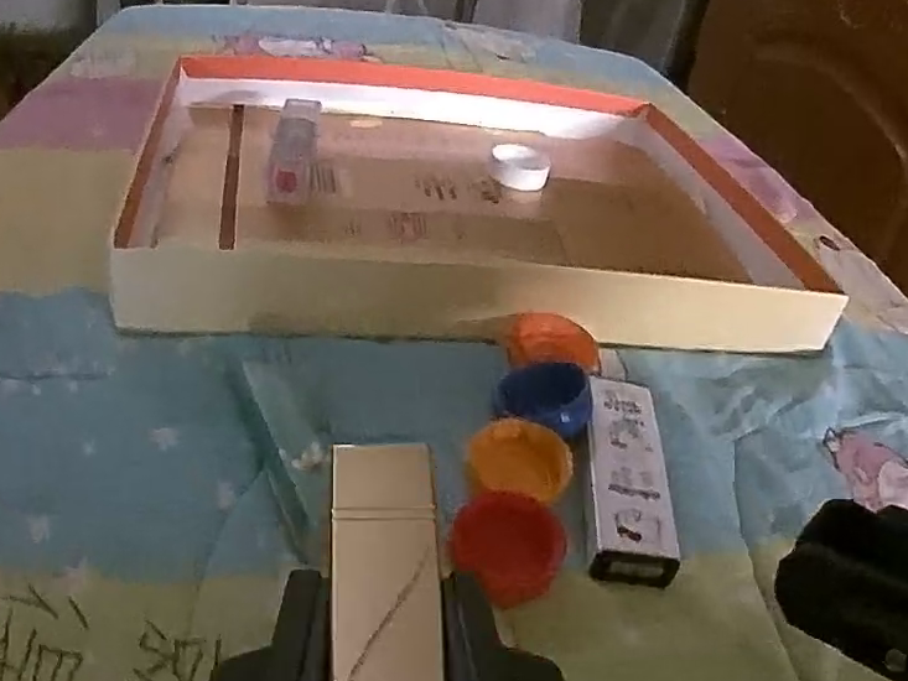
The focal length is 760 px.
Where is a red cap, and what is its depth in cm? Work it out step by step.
Position in the image: (510, 545)
Edges: (466, 503), (549, 584)
Span in the image = √((549 − 466)² + (584 − 503)²) = 116 px
Real span ≈ 3.1 cm
Depth = focal length × real span ÷ span in the image = 760 × 3.1 ÷ 116 = 20.3 cm
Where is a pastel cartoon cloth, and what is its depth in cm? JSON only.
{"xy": [1, 534], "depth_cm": 18.0}
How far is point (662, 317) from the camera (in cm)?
28.0
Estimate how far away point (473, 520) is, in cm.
19.8
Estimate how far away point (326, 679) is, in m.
0.102
